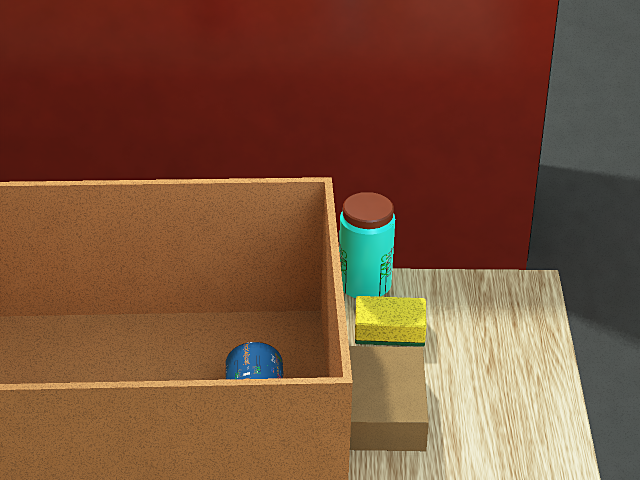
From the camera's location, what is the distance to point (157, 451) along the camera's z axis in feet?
6.214

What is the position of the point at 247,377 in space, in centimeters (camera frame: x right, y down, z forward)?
(-9.0, 17.1, 206.6)

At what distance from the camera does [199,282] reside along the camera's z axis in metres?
2.246

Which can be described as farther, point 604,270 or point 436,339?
point 604,270

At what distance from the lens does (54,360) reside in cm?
219.4

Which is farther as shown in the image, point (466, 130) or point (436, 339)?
point (466, 130)

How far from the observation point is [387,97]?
100.77 inches

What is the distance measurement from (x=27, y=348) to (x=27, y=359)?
22 mm

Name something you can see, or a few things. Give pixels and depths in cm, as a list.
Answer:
- box [388, 399]: 207.7 cm

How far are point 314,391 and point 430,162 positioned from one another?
85.5cm

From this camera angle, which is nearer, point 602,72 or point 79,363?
point 79,363

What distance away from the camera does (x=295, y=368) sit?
7.187 feet

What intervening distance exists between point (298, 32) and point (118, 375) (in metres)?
0.627

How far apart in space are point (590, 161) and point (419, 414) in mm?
1799

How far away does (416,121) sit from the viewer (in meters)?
2.587

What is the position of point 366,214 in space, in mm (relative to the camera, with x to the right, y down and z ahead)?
(63, -34, 2239)

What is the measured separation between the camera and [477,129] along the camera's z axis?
8.519ft

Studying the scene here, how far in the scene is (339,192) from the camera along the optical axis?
8.749 ft
